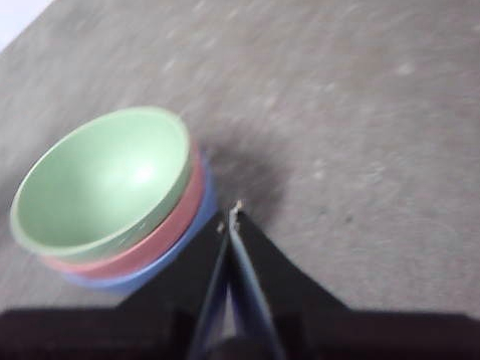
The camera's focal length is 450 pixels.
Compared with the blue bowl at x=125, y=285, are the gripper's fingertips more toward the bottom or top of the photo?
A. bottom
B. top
B. top
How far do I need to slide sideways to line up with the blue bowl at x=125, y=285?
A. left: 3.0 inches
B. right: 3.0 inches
A. left: 3.0 inches
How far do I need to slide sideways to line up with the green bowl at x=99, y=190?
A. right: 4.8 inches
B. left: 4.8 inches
B. left: 4.8 inches
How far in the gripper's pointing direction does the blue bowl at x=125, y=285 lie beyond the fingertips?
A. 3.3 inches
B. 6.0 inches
B. 6.0 inches
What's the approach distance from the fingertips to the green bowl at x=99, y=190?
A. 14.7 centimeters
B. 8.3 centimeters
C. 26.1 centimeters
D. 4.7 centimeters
C. 26.1 centimeters
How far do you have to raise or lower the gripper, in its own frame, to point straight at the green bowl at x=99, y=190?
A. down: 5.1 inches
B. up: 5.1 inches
A. down: 5.1 inches
